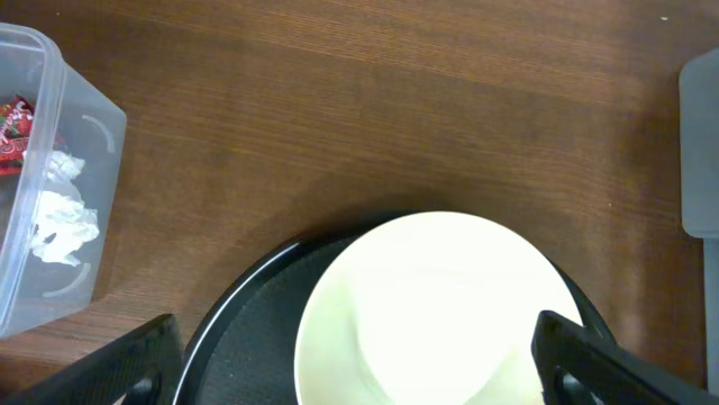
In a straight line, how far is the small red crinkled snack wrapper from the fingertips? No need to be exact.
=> 318 mm.
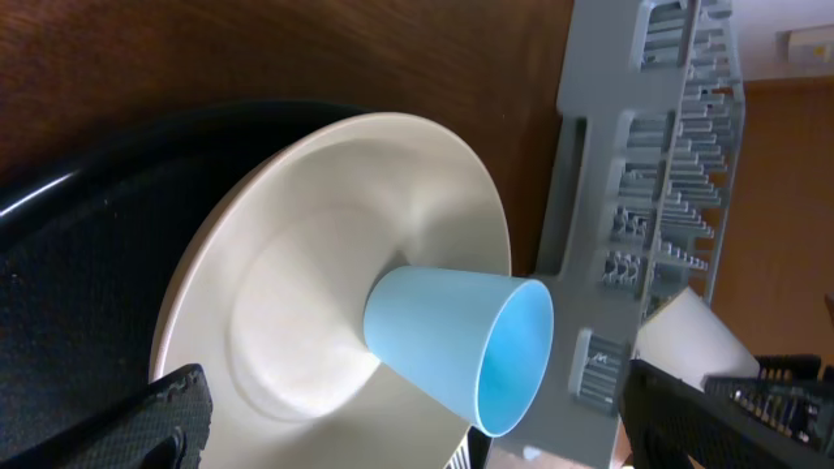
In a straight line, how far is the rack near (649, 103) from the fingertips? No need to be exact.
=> 334 mm.
